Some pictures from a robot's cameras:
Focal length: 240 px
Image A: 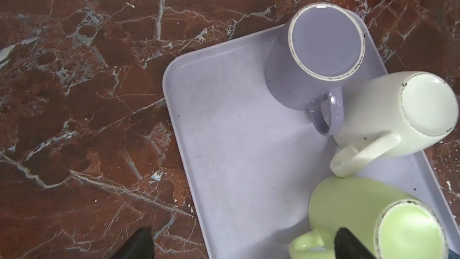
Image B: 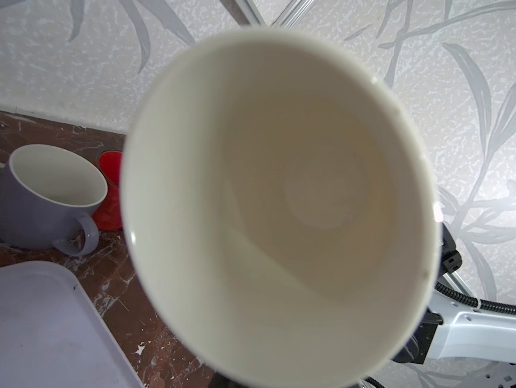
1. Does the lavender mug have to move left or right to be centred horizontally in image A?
Left.
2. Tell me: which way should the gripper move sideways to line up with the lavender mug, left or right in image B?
Left.
